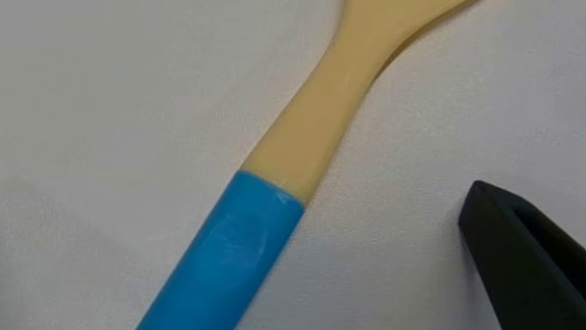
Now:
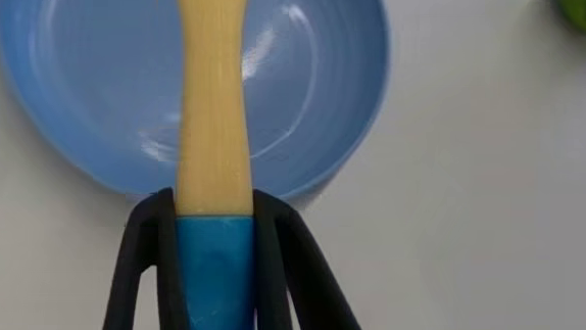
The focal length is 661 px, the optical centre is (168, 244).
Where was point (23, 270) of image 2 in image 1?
out of view
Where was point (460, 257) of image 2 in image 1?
out of view
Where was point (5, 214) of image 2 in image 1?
out of view
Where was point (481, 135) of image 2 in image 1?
out of view
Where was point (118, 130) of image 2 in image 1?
out of view
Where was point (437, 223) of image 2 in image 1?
out of view
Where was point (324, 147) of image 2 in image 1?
out of view
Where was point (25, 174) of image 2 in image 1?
out of view
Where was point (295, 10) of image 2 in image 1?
out of view
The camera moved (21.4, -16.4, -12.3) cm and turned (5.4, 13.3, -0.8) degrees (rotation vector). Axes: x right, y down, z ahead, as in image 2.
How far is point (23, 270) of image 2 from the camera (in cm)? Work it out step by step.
Match in image 1: out of view, so can't triangulate
Estimated depth ≈ 30.7 cm
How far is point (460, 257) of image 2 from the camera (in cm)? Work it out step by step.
Match in image 1: out of view, so can't triangulate
Estimated depth ≈ 34.4 cm
